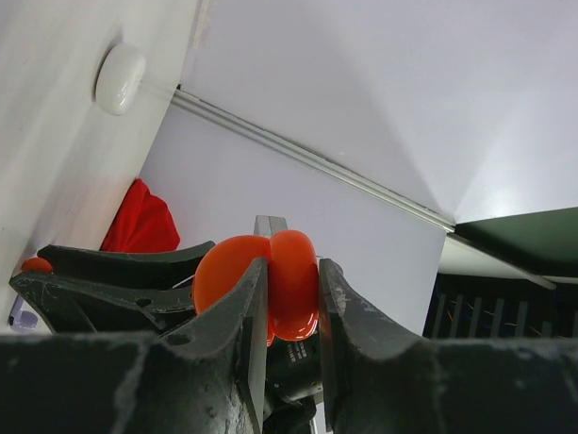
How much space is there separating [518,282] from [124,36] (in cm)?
232.0

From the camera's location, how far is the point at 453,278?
244.2 centimetres

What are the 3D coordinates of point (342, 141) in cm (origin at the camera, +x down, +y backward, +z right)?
(-18.5, -89.5, 13.1)

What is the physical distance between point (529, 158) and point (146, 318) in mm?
762

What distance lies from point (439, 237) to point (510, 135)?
0.55m

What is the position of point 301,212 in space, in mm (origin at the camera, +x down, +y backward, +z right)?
(-12, -994, 33)

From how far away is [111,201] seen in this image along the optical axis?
0.55 meters

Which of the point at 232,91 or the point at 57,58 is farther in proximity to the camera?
the point at 232,91

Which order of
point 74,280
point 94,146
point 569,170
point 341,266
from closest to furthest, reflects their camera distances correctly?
point 74,280, point 94,146, point 569,170, point 341,266

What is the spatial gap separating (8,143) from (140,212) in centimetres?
60.9

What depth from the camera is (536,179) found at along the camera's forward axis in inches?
30.58

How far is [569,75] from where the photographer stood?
1.624ft

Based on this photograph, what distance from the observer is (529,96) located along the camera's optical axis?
1.831ft

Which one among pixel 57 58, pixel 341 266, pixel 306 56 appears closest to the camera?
pixel 57 58

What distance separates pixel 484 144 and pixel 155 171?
2.361 feet

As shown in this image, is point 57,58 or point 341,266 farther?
point 341,266

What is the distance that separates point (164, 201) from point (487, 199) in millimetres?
798

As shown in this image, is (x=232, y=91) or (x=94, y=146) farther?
(x=232, y=91)

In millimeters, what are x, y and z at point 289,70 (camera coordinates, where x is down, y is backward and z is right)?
(-276, -690, 0)

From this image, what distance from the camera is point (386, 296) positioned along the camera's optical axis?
1.07 meters

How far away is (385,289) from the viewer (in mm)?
1076

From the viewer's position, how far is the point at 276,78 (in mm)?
730

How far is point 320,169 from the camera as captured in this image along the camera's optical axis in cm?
101.5
